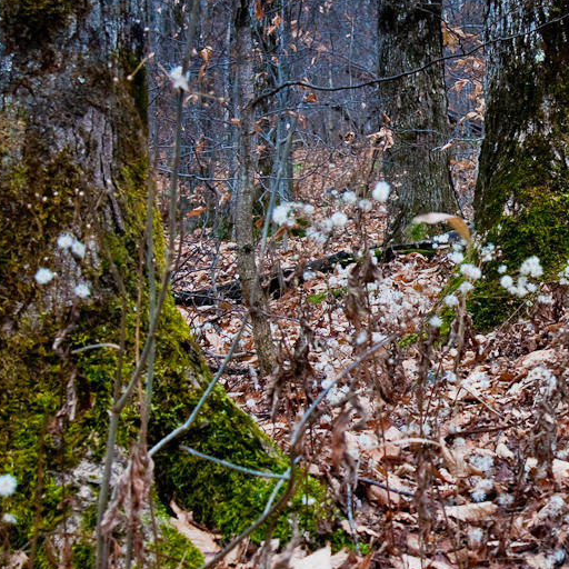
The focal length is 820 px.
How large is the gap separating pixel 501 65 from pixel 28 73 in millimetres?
3209

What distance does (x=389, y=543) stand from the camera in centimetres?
257

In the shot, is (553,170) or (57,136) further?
(553,170)

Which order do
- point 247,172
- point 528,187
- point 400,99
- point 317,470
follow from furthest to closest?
1. point 400,99
2. point 528,187
3. point 247,172
4. point 317,470

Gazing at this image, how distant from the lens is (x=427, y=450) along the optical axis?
2.63m

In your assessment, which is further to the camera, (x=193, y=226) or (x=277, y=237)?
(x=193, y=226)

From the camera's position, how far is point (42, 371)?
2562mm

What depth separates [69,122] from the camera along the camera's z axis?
267 centimetres

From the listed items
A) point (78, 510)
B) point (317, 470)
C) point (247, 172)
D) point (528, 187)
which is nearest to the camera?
point (78, 510)

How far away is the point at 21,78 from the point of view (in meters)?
2.61

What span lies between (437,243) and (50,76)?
4468 mm

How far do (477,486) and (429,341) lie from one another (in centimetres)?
59

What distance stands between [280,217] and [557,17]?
3007mm

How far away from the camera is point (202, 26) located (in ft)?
37.5

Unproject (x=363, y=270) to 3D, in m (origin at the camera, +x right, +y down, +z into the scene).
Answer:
(0.24, -0.04, 2.56)

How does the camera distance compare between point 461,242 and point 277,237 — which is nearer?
point 277,237

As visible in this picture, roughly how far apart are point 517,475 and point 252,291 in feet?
3.72

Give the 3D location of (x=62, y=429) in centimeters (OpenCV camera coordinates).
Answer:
(-61, 40, 223)

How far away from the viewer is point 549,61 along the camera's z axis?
188 inches

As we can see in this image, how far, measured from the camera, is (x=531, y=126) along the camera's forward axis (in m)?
4.82

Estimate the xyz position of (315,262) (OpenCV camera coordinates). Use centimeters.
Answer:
(24, -18, 688)

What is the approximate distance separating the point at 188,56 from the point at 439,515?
1.78 metres

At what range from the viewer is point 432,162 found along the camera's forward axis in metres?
7.80
